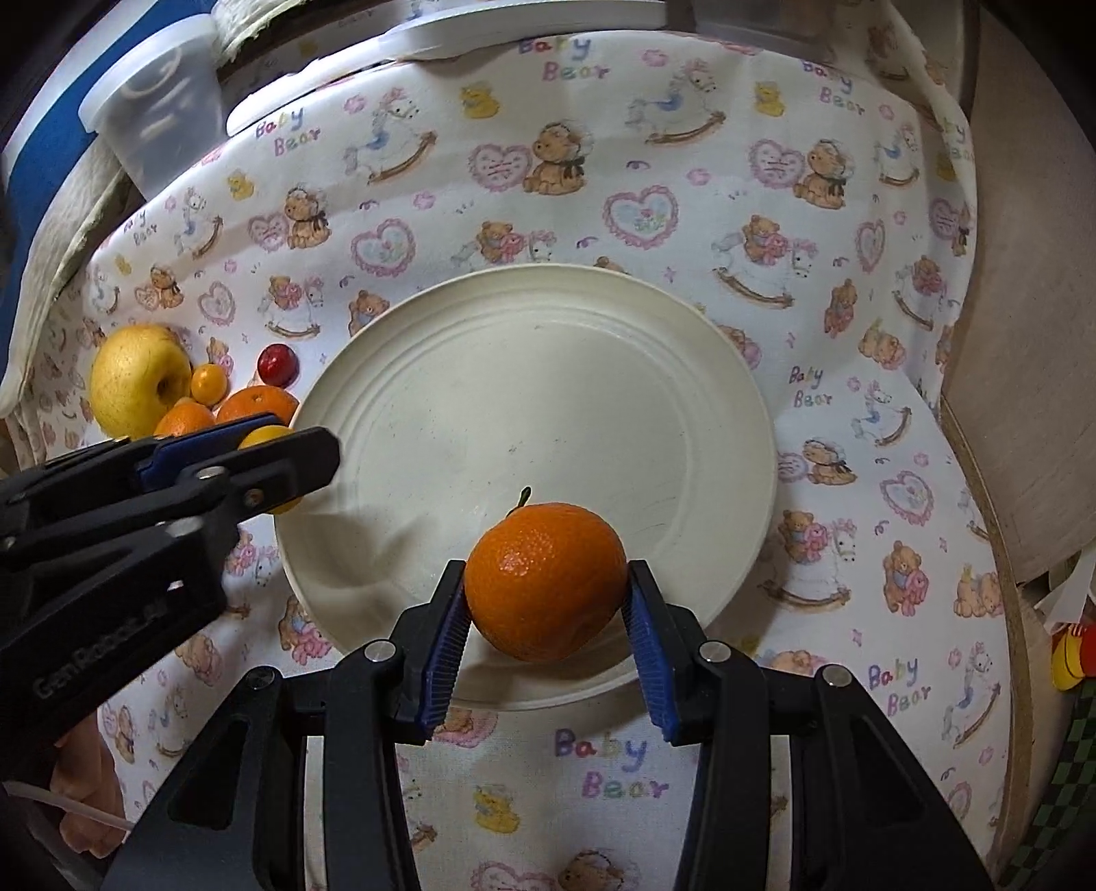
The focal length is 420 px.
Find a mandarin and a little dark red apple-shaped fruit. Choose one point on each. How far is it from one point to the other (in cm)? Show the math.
Mandarin: at (546, 576), depth ≈ 9.5 cm
Little dark red apple-shaped fruit: at (279, 366), depth ≈ 20.8 cm
Gap across the image ≈ 17.9 cm
Depth gap = 20.8 − 9.5 = 11.3 cm
Straight-line distance = √(gap across the image² + depth gap²) = √(17.9² + 11.3²) = 21.2 cm
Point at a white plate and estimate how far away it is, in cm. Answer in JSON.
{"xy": [580, 384], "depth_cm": 18.1}
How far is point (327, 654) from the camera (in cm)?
13.6
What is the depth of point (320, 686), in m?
0.066
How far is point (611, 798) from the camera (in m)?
0.102
